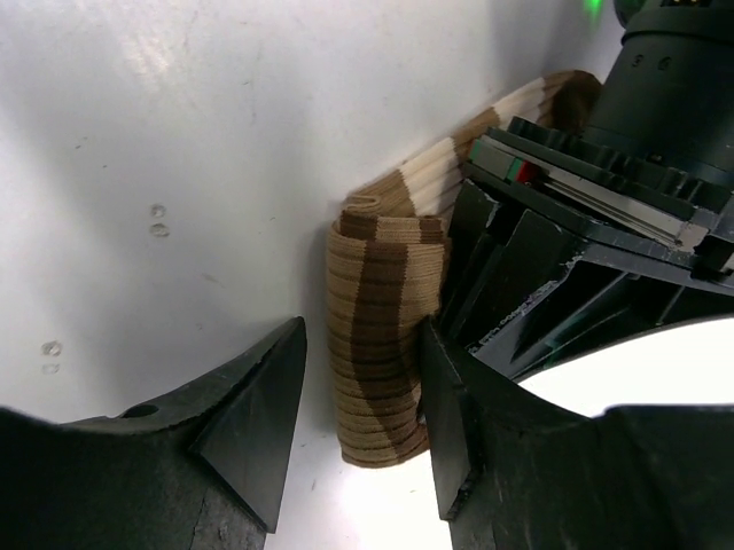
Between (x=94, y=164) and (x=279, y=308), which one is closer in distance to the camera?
(x=94, y=164)

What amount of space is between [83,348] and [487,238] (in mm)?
116

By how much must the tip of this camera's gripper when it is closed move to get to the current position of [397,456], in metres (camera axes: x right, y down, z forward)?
(0.013, 0.045, 0.005)

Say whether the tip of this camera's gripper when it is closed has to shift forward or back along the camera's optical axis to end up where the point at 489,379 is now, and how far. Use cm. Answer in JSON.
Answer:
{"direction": "back", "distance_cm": 5.8}

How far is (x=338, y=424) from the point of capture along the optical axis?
158mm

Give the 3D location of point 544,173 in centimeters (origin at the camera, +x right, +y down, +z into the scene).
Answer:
(4.9, -2.9, 13.1)

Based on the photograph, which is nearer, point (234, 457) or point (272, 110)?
point (234, 457)

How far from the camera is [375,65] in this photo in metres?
0.146

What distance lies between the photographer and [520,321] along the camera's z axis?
0.135 meters

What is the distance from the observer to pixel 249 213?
0.438ft

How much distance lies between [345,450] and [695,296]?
13.2 cm

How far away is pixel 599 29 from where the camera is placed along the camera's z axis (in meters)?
0.209

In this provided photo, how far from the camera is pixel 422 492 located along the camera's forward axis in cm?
21.6

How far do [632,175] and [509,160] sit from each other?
3.4cm

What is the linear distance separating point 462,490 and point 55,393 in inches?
4.11

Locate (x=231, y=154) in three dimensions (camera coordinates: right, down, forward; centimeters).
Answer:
(-4.1, -3.3, 12.6)

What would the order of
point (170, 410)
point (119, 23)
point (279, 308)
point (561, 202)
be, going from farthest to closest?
point (279, 308) → point (561, 202) → point (119, 23) → point (170, 410)

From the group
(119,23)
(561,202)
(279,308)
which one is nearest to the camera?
(119,23)

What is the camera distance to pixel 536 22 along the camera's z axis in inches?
7.24

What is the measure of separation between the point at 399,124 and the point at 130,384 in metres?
0.118

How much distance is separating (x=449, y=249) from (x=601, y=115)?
0.061m

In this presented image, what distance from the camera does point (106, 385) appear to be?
12.1cm

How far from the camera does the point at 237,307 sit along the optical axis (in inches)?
5.44

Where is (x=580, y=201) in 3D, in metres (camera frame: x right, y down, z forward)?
(0.054, -0.019, 0.119)

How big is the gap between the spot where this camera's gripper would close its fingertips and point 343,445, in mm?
44

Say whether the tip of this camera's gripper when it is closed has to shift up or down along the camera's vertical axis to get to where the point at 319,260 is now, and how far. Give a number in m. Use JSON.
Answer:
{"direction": "up", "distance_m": 0.023}

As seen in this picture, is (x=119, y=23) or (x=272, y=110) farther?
(x=272, y=110)
